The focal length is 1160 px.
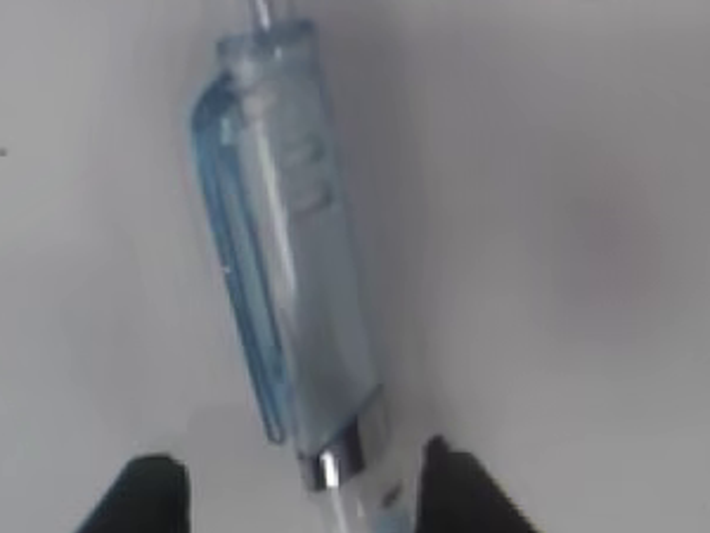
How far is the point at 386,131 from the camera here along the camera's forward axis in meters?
0.131

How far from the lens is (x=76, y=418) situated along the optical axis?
14.0 cm

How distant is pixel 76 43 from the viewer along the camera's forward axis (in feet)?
0.413

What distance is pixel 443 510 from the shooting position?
105mm

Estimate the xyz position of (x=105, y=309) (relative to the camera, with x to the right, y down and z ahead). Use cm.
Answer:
(-2.9, 0.5, 13.6)

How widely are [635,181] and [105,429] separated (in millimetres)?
69

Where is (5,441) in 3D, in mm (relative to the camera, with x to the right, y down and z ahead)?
(-43, 21, 141)

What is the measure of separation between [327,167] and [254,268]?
0.014 meters

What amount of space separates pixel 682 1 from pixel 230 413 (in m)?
0.070

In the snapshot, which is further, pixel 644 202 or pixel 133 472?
pixel 644 202

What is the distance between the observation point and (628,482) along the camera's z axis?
146 millimetres

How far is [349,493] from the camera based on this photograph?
0.137 metres

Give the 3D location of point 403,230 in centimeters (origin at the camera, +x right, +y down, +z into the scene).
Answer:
(0.6, -0.4, 13.5)

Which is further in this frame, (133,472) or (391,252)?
(391,252)

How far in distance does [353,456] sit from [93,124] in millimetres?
48

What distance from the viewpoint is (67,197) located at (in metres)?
0.132

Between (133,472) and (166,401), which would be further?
(166,401)

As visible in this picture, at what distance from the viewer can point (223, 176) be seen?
127 mm

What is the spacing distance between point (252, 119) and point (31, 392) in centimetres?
4.4

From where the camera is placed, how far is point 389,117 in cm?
13.0
